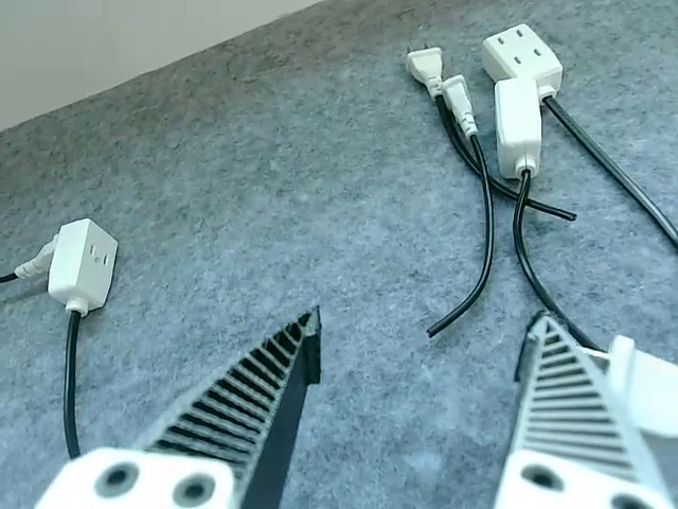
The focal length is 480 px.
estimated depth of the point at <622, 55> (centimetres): 28.1
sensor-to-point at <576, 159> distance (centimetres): 24.7
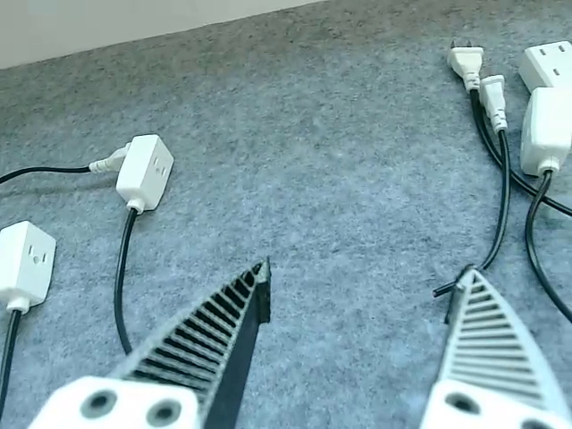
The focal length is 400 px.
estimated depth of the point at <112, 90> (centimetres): 38.5
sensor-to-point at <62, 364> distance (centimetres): 22.7
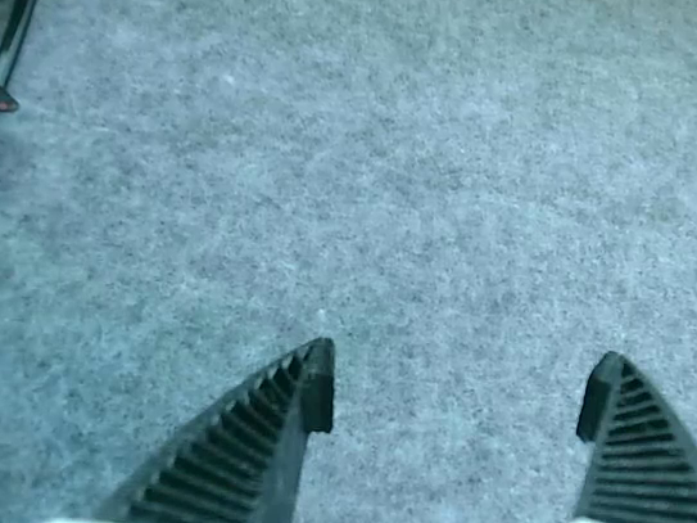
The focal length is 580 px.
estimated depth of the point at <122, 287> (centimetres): 15.9
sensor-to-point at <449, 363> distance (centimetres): 16.9
